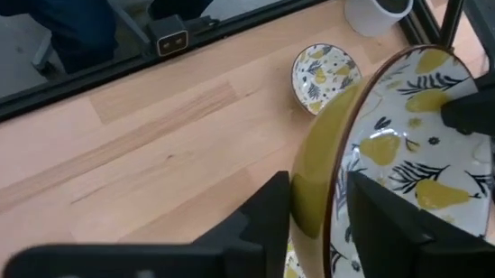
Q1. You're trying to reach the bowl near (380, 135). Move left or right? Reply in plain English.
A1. To bring the tool in line with the bowl near (380, 135), nudge it right.

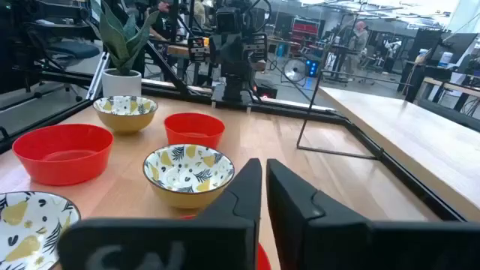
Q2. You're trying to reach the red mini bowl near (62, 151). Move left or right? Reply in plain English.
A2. To bring the tool in line with the red mini bowl near (62, 151), nudge it left.

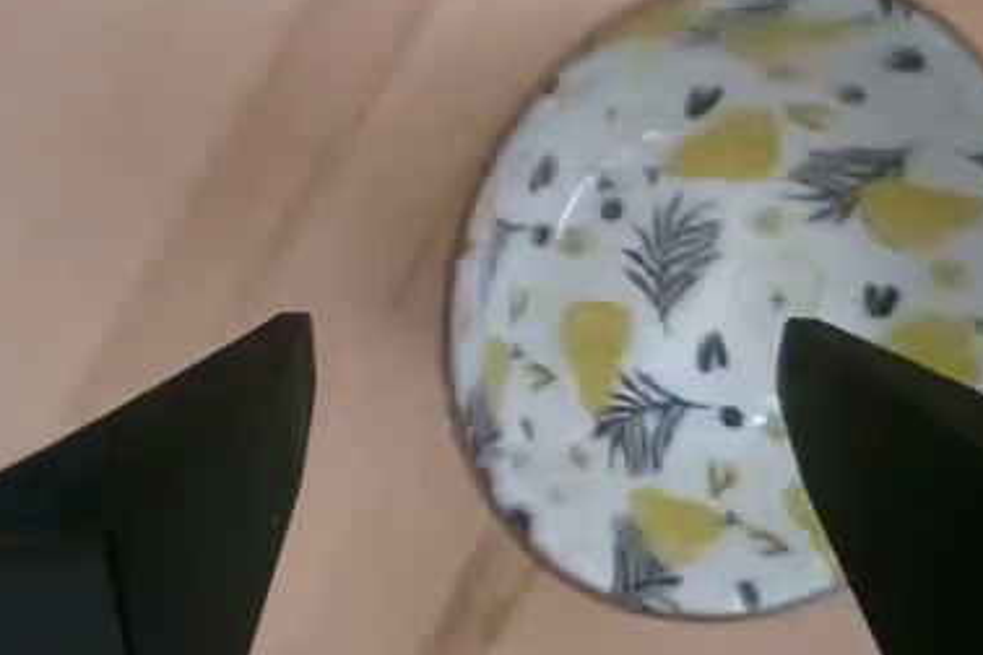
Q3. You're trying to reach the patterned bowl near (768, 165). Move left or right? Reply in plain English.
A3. To bring the tool in line with the patterned bowl near (768, 165), nudge it right.

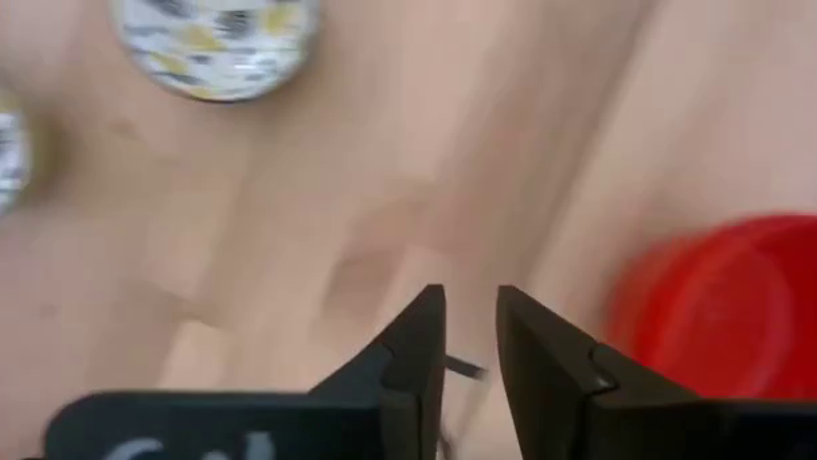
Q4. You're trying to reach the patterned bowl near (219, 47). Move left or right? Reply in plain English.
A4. To bring the tool in line with the patterned bowl near (219, 47), nudge it left.

